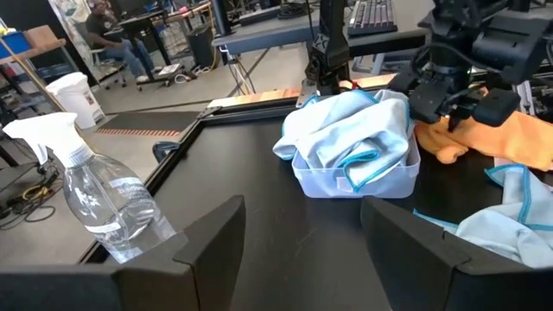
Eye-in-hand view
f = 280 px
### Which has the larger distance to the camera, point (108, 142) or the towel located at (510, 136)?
Point (108, 142)

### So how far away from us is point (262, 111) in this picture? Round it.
76cm

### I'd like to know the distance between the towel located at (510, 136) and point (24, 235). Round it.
286cm

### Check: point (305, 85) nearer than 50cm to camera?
No

